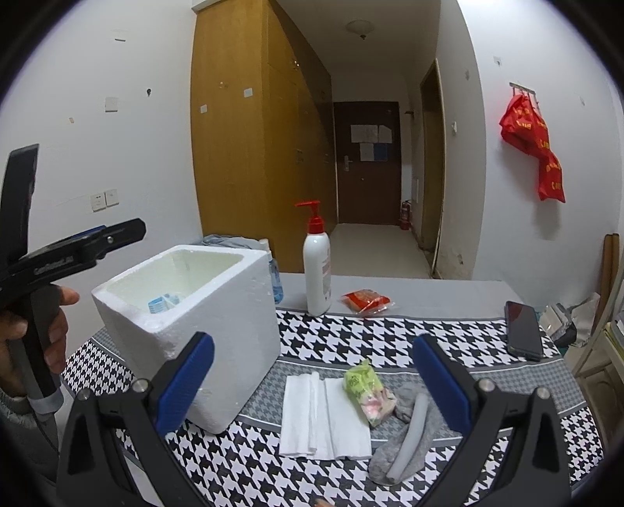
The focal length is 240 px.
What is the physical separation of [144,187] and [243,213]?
0.686 m

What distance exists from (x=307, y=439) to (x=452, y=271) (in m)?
1.710

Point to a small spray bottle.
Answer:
(275, 277)

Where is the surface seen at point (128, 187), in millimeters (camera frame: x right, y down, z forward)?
(-1004, -424, 966)

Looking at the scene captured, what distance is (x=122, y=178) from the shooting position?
0.917 m

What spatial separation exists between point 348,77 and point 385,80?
0.602 meters

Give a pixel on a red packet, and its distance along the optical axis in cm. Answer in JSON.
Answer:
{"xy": [364, 300], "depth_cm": 42.3}

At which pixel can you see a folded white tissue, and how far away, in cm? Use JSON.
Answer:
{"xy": [323, 417], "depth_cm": 23.3}

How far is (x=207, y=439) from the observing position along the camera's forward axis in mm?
202

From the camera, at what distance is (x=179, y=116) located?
1.206 metres

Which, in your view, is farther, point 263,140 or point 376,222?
point 376,222

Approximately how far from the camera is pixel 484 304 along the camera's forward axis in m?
0.399

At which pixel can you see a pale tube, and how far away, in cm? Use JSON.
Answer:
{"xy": [410, 433], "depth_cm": 18.1}

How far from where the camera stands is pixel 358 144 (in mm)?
3387

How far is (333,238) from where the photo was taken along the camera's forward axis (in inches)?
128.83

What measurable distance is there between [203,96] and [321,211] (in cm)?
192.8

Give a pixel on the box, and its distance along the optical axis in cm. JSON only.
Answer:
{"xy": [218, 323], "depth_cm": 20.8}

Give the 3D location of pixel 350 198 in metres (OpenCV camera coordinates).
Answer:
(0.618, -1.091, 3.779)

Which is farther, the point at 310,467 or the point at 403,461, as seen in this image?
the point at 310,467

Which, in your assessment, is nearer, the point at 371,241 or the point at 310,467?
the point at 310,467

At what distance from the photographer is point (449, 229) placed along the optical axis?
5.454ft

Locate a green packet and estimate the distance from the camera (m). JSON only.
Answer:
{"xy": [364, 383], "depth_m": 0.241}

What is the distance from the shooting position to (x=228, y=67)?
3.632ft
